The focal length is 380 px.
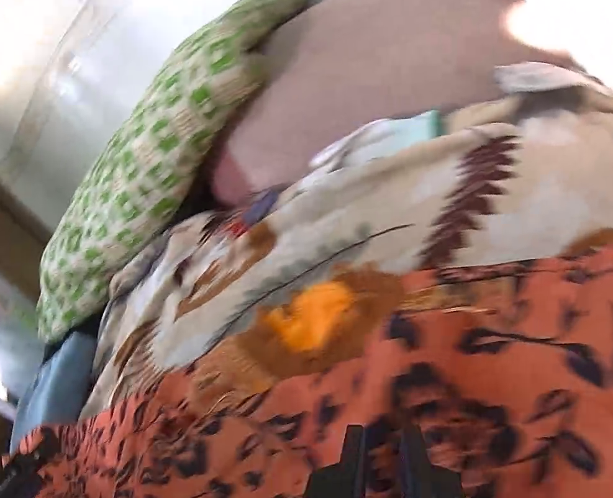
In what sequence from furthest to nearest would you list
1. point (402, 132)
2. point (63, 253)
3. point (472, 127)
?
point (63, 253) > point (402, 132) > point (472, 127)

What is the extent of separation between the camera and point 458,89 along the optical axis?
1.246 feet

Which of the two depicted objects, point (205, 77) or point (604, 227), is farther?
point (205, 77)

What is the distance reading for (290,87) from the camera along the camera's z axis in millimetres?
461

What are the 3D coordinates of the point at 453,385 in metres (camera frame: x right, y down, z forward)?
(0.071, 0.065, 0.166)

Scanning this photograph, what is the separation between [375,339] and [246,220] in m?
0.327

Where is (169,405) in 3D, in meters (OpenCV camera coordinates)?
(-0.137, 0.140, 0.328)

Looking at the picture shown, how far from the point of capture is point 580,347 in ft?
0.470

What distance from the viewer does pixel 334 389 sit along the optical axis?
0.641 feet

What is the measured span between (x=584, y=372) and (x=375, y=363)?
106 millimetres

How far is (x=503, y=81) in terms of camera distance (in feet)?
1.065

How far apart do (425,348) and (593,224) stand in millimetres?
149

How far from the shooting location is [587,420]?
0.119 metres

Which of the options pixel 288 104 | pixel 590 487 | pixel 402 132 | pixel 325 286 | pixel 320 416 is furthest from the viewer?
pixel 288 104

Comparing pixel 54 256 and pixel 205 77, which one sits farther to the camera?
pixel 54 256

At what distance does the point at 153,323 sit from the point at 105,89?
0.702 meters

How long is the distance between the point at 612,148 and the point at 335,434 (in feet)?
0.984

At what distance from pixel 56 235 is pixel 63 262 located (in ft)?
0.243

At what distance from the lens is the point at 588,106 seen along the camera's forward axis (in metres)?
0.275

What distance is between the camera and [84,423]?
0.441 meters

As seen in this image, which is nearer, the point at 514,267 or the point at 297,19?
the point at 514,267

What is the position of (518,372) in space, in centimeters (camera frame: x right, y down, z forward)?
(10.3, 5.8, 15.8)

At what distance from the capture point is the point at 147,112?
1.555 ft
